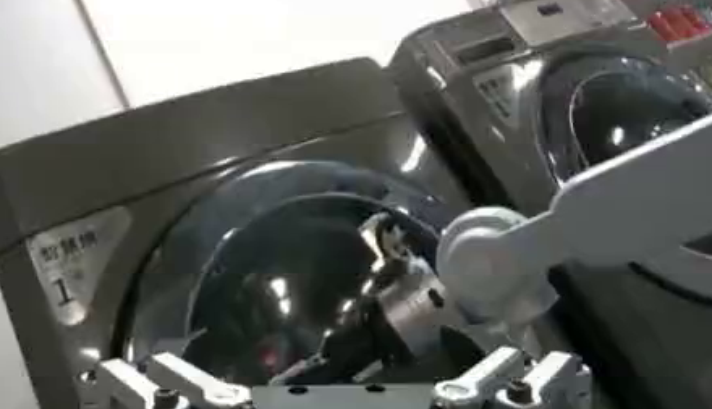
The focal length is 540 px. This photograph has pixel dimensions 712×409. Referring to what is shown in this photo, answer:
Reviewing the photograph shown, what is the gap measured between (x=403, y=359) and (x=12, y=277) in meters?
0.468

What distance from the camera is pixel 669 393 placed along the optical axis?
2.309 feet

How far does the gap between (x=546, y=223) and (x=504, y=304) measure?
7.7cm

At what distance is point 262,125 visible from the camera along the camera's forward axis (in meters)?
0.809

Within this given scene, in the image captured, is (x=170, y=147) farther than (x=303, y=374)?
Yes

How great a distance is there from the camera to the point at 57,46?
1.800 metres

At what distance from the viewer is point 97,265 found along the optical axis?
1.985 feet

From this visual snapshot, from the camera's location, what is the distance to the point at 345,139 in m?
0.860

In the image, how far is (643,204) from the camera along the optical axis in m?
0.393

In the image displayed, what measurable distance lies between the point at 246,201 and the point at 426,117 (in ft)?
1.588

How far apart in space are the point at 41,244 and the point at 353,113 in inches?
20.33

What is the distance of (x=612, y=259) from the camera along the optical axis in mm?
409

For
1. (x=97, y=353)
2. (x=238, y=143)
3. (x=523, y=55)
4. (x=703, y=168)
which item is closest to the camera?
(x=703, y=168)

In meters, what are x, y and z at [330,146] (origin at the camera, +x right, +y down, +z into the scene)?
(-0.042, -0.092, 0.843)

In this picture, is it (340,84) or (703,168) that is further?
(340,84)

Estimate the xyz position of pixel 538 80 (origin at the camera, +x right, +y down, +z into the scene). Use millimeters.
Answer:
(345, -239, 1065)

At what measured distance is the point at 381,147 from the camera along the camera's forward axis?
2.891 feet

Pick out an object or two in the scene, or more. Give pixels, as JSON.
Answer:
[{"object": "door", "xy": [272, 283]}]
